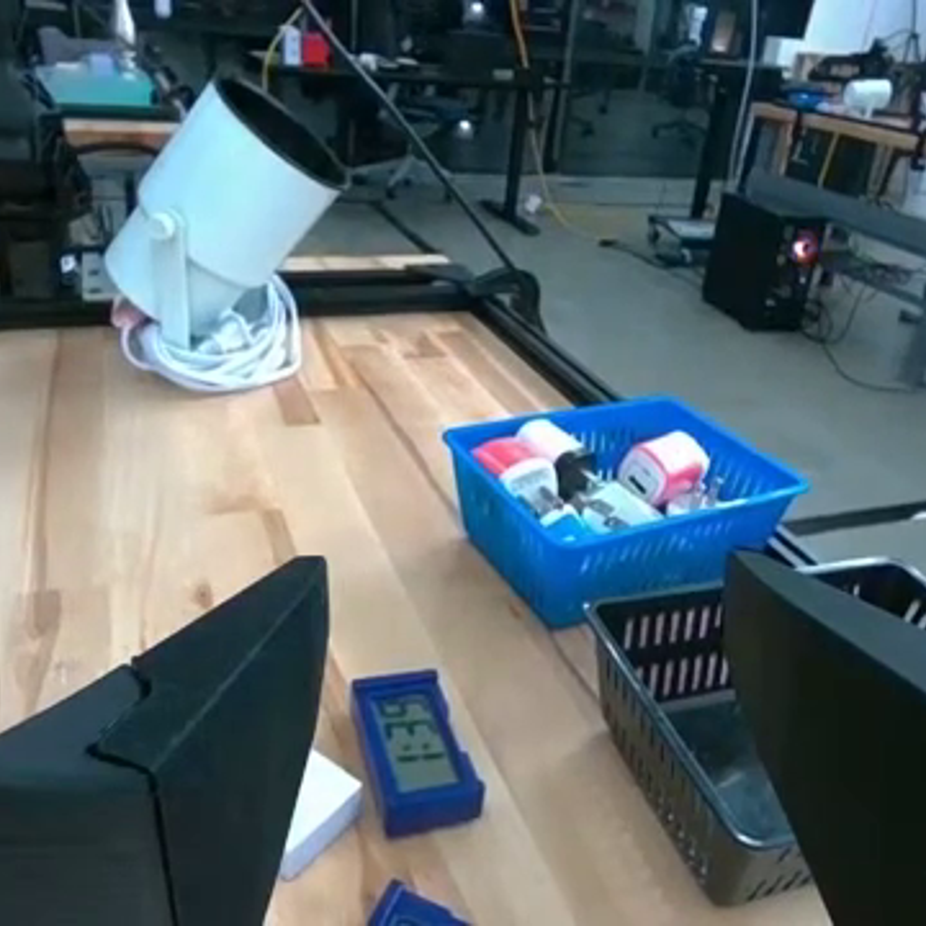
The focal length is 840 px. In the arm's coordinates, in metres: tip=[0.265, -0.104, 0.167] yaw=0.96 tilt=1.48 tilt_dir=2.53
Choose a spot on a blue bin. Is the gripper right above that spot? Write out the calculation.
Blue bin: pixel (664, 554)
Going straight down, the gripper lands: below the image
Gap right in the image ~ 0.088 m
Gap up in the image ~ 0.236 m
Image right, in the arm's axes = (cos(yaw), sin(yaw)) = (cos(0.96), sin(0.96)) = (0.574, 0.819)
Image up, in the arm's axes = (-sin(yaw), cos(yaw)) = (-0.819, 0.574)
Move = gap right * image right + gap up * image up = 0.088 * (0.574, 0.819) + 0.236 * (-0.819, 0.574) = (-0.143, 0.208) m
Goal = tip + move = (0.265, -0.104) + (-0.143, 0.208) = (0.122, 0.104) m
Distance to move = sqrt((-0.143)**2 + 0.208**2) = 0.252 m
Lined up (within 0.02 m)? 0.252 >= 0.02, so no
